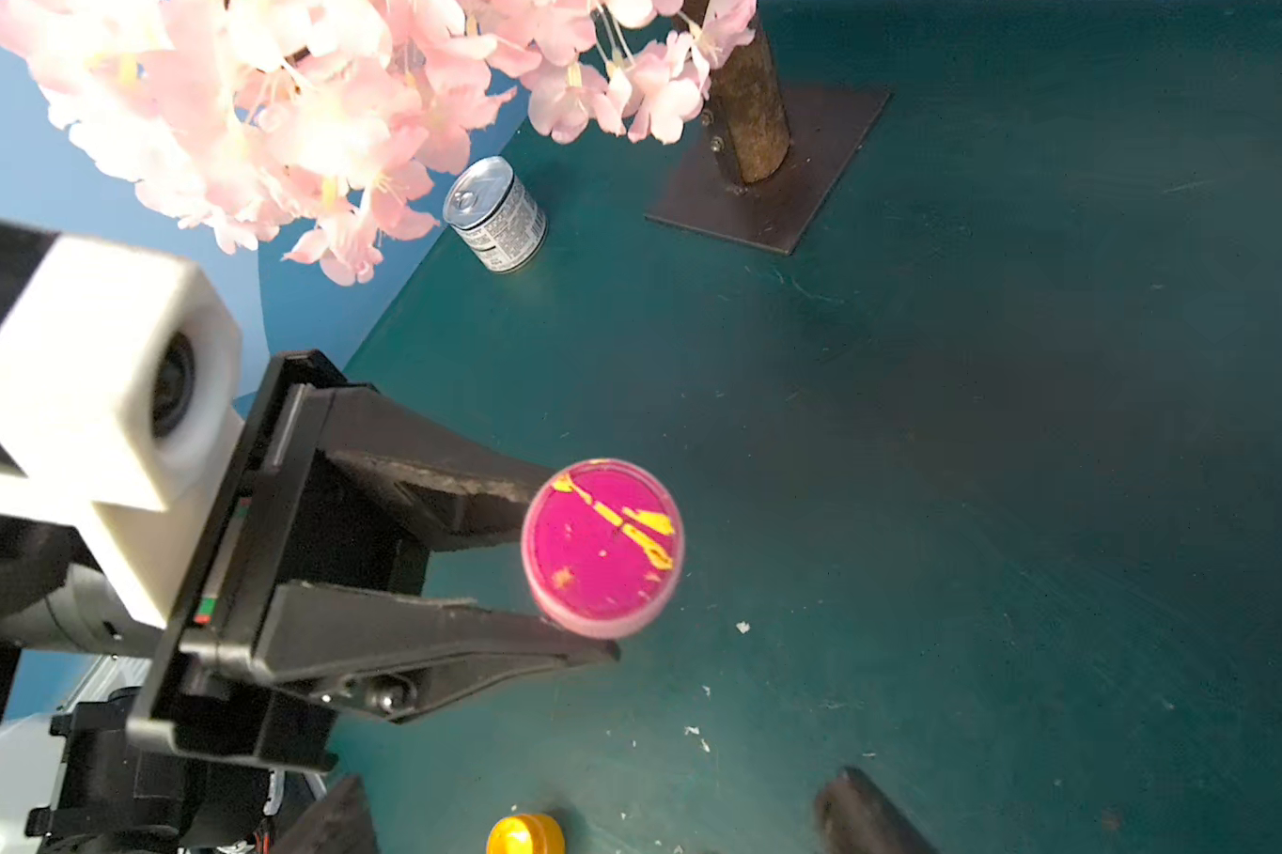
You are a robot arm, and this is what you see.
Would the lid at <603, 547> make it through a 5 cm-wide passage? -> Yes
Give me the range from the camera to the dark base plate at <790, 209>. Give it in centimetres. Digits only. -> 46.8
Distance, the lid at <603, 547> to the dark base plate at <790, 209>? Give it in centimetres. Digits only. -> 41.3
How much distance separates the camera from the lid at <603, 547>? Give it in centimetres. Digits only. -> 13.2
